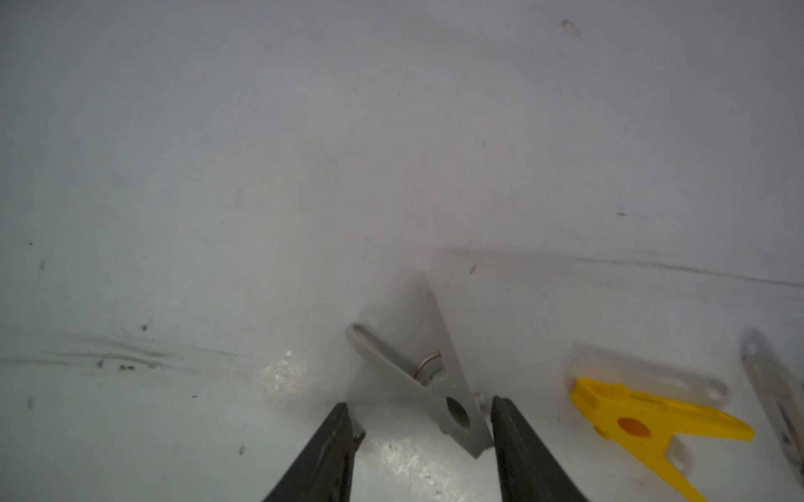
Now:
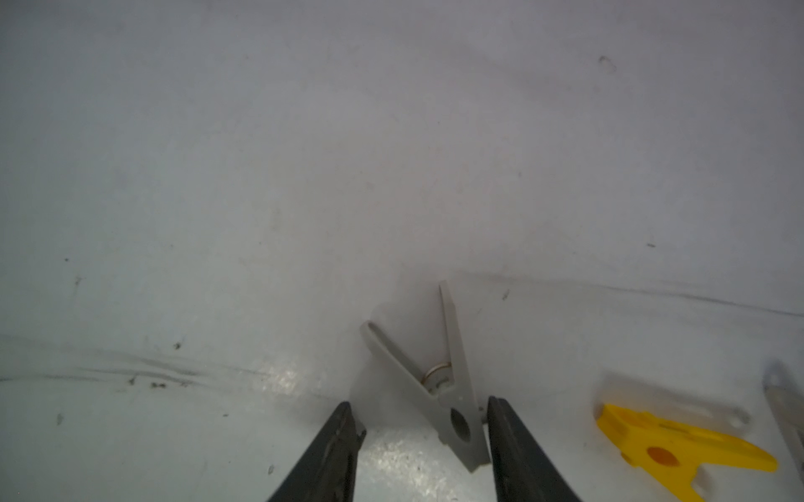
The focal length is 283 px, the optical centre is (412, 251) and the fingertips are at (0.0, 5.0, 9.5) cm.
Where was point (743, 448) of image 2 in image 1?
[718, 418]
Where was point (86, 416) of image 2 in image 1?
[55, 400]
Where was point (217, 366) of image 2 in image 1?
[184, 347]
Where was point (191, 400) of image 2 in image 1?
[160, 382]
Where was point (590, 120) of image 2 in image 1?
[555, 88]
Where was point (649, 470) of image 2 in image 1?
[621, 442]
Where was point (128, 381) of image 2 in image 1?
[97, 364]
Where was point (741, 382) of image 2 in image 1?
[718, 352]
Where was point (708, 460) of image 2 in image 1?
[681, 430]
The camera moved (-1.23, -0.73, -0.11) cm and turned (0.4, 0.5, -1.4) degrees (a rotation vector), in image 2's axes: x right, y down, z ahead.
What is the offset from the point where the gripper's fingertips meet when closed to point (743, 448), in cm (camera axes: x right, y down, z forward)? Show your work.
Same point in image 1: (718, 418)
Lens distortion: small
Without the rotation = (718, 418) rotated by (-0.4, -0.5, 1.4) degrees = (710, 426)
Shift in x = 710 - 743 = -33 px
Pixels from centre = 710 - 412 = 298 px
Depth = (focal length * move right - pixels from centre * move ahead) / shift = (283 * (-1.23) - 298 * (-0.11)) / (-33) = (-348.09 - (-32.78)) / (-33) = -315.31 / (-33) = 9.6 cm
Right of the camera: about 11.3 cm
Down from the camera: about 6.3 cm
Offset = (right, down, depth) - fingertips = (11.3, 6.3, 9.6) - (0.0, 5.0, 9.5) = (11.3, 1.3, 0.1) cm
Would closing now pinch that exact spot? no
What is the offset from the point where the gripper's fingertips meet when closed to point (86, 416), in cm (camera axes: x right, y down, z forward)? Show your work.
Same point in image 1: (55, 400)
Lens distortion: small
Without the rotation = (55, 400) rotated by (-0.4, -0.5, 1.4) degrees = (44, 395)
Shift in x = 44 - 86 = -42 px
Pixels from centre = 44 - 412 = -368 px
Depth = (focal length * move right - pixels from centre * move ahead) / shift = (283 * (-1.23) - (-368) * (-0.11)) / (-42) = (-348.09 - 40.48) / (-42) = -388.57 / (-42) = 9.3 cm
Right of the camera: about -10.8 cm
Down from the camera: about 5.1 cm
Offset = (right, down, depth) - fingertips = (-10.8, 5.1, 9.3) - (0.0, 5.0, 9.5) = (-10.8, 0.1, -0.2) cm
Would closing now pinch that exact spot? no
